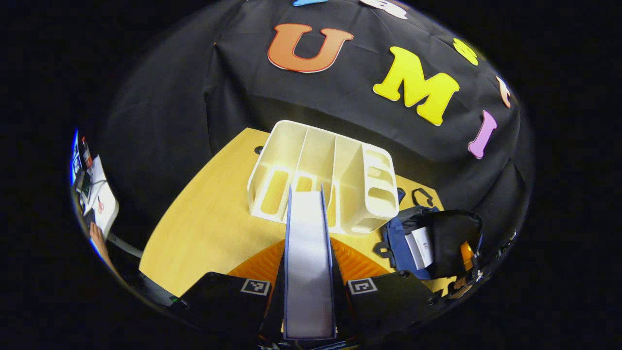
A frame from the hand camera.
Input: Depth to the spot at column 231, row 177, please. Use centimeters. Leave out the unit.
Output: 43.1
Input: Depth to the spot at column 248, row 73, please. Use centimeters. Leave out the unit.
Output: 46.2
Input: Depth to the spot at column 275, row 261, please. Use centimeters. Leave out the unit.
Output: 9.7
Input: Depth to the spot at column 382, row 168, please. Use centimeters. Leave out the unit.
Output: 39.3
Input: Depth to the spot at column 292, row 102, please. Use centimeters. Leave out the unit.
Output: 55.4
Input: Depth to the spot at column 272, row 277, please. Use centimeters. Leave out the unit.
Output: 7.7
